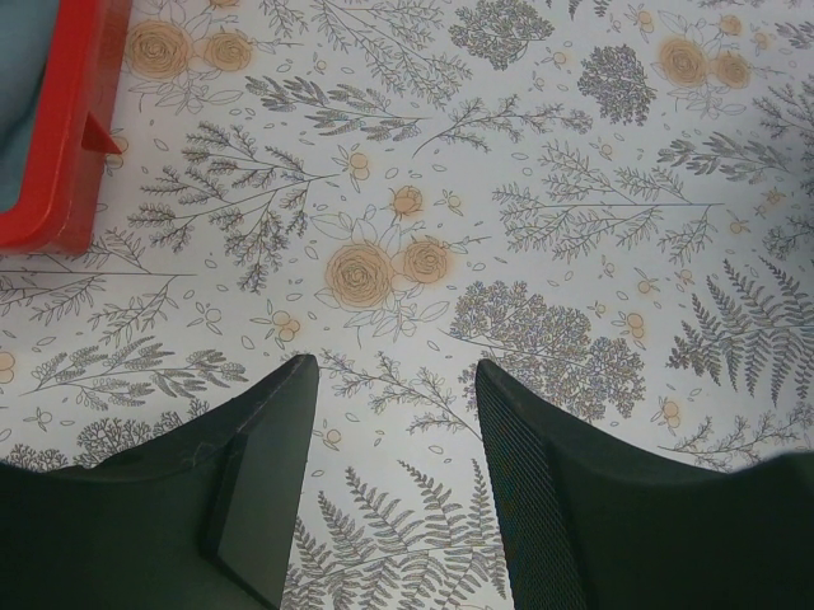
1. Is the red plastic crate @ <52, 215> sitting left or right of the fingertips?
left
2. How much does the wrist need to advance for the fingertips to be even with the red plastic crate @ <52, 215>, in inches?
2.9 in
